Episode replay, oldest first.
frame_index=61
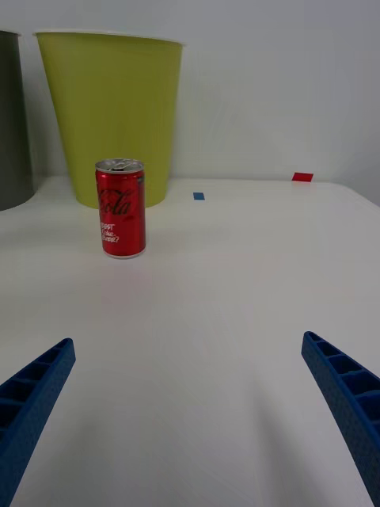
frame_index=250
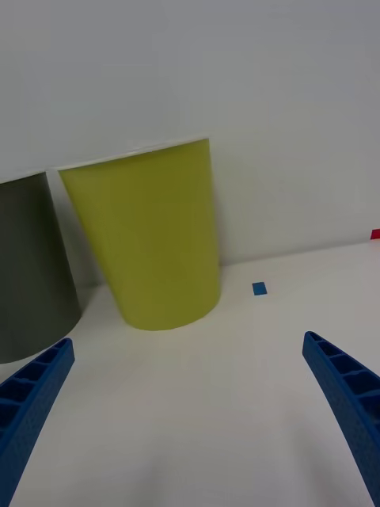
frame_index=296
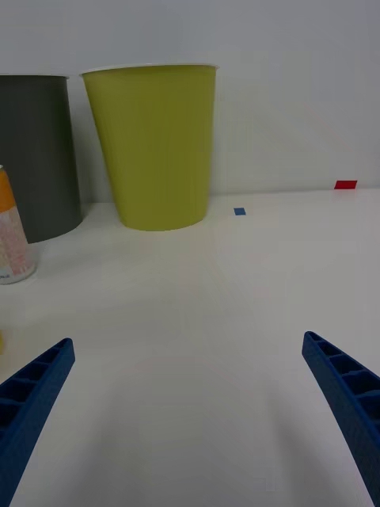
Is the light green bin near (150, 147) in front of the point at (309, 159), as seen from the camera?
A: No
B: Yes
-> B
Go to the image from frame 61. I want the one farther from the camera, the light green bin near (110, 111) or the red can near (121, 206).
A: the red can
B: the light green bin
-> B
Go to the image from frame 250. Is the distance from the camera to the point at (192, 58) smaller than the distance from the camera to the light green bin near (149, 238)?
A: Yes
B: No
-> B
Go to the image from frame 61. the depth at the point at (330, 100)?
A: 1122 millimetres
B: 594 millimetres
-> B
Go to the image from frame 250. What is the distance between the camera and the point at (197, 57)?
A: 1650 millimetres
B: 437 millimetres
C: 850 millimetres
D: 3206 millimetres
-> B
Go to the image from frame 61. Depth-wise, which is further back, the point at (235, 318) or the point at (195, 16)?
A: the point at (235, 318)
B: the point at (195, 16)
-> B
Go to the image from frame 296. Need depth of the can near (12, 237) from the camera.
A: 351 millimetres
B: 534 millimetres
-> A
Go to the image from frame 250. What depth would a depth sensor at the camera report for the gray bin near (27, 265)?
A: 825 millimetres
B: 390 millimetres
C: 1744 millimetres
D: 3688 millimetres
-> B
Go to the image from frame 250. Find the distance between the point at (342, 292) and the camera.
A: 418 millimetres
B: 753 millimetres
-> A
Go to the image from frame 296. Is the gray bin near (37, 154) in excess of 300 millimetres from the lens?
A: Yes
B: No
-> A
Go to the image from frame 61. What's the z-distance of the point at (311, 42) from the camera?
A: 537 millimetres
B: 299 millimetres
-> A
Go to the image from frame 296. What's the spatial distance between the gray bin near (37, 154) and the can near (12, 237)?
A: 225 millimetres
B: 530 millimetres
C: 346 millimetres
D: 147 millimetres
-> D
